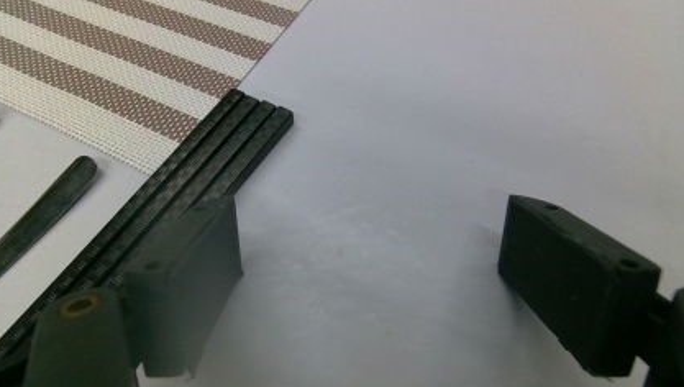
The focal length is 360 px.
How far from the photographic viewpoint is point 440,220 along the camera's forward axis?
109mm

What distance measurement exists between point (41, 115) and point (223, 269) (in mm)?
107

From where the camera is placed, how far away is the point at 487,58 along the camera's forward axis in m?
0.144

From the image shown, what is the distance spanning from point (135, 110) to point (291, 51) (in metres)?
0.063

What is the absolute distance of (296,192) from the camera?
114mm

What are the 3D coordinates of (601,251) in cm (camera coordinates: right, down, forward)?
(4.5, 1.0, 6.2)

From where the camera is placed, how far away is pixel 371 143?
0.404ft

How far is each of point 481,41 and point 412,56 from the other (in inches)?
1.22

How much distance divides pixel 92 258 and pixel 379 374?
0.275ft

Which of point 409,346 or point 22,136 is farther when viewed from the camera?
point 22,136

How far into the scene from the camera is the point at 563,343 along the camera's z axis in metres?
0.069

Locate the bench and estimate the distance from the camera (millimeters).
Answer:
[451,122], 128 millimeters

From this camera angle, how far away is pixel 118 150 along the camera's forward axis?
121 millimetres

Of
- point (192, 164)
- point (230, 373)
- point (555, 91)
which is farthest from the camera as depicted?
point (555, 91)

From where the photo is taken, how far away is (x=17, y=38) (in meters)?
0.147

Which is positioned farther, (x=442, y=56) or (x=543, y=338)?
(x=442, y=56)

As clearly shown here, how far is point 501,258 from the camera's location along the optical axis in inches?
3.95

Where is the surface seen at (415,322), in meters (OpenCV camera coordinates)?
(0.020, 0.034, 0.095)
